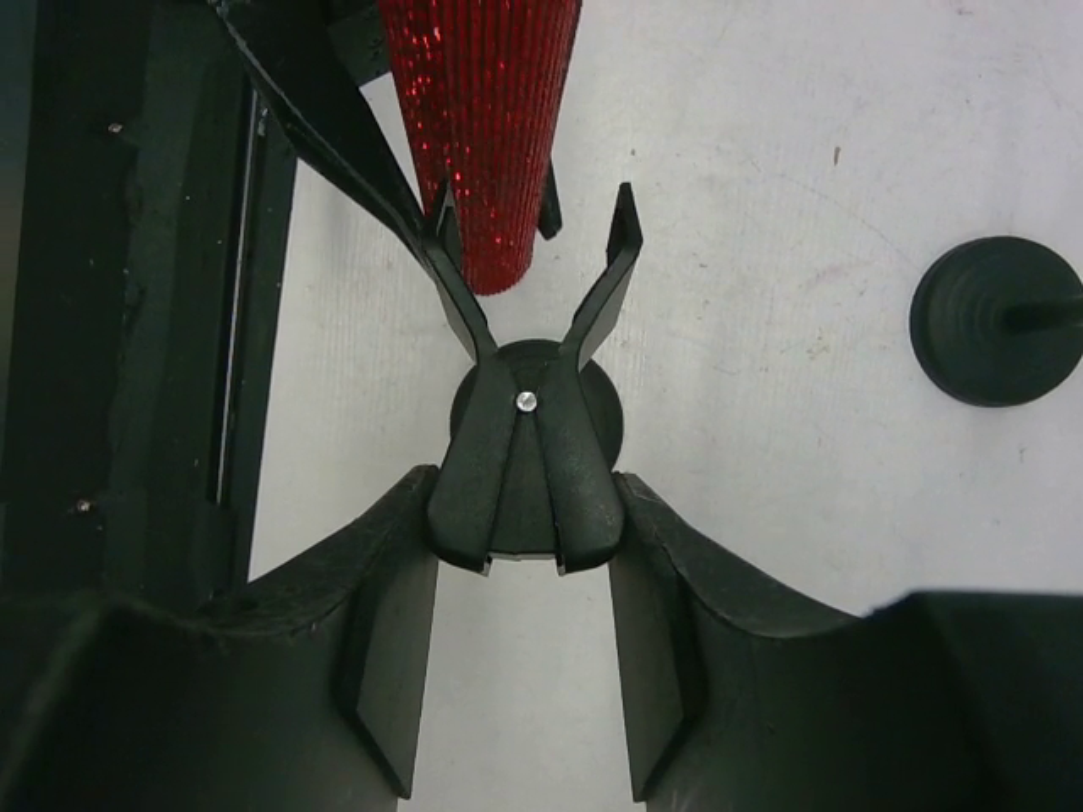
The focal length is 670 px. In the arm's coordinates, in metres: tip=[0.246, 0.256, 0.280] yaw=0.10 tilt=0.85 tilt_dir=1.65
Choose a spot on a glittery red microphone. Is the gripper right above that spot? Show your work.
Glittery red microphone: at (479, 66)
Going straight down, the gripper lands at: (525, 487)
Gap right in the picture ≈ -0.009 m
Gap up in the picture ≈ 0.086 m
Picture right, in the arm's axes = (cos(yaw), sin(yaw)) = (cos(0.10), sin(0.10)) = (0.995, 0.100)
Picture up, in the arm's axes = (-sin(yaw), cos(yaw)) = (-0.100, 0.995)
Move = gap right × picture right + gap up × picture up = -0.009 × (0.995, 0.100) + 0.086 × (-0.100, 0.995) = (-0.018, 0.085) m
New position = tip + move = (0.246, 0.256) + (-0.018, 0.085) = (0.228, 0.341) m
Distance to move = √((-0.018)² + 0.085²) = 0.087 m
Lined up (within 0.02 m)? 0.087 ≥ 0.02, so no
